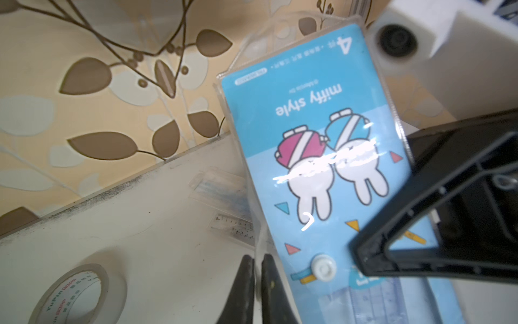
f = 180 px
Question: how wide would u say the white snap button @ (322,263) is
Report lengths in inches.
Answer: 0.5 in.

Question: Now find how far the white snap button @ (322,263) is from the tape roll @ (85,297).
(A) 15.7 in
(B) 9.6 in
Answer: (A)

